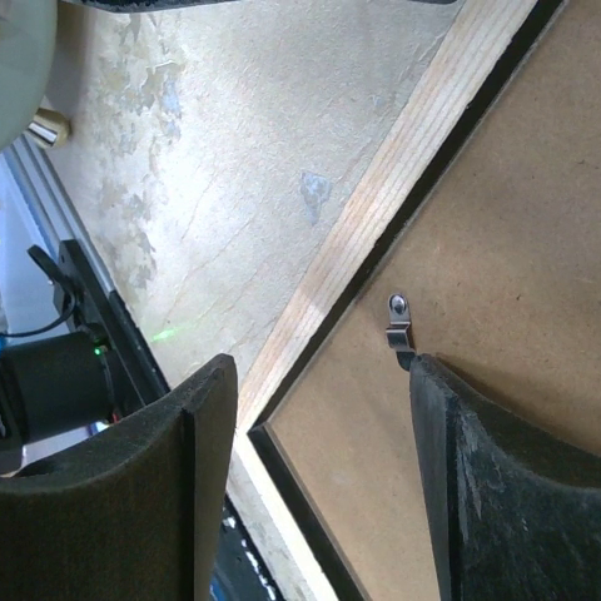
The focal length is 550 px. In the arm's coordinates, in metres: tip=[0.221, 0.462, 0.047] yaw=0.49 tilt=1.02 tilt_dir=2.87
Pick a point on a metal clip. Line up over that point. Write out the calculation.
Metal clip: pixel (398, 329)
Where the gripper would land: (385, 346)
Error right in the image ~ 0.006 m
Error up in the image ~ 0.007 m
Image right, in the arm's axes = (cos(yaw), sin(yaw)) = (cos(0.49), sin(0.49)) = (0.882, 0.471)
Image up, in the arm's axes = (-sin(yaw), cos(yaw)) = (-0.471, 0.882)
Move = error right * image right + error up * image up = 0.006 * (0.882, 0.471) + 0.007 * (-0.471, 0.882) = (0.002, 0.009) m
New position = tip + move = (0.221, 0.462) + (0.002, 0.009) = (0.223, 0.471) m
Length of the move = sqrt(0.002**2 + 0.009**2) = 0.009 m
Already lined up (within 0.02 m)? 0.009 < 0.02, so yes
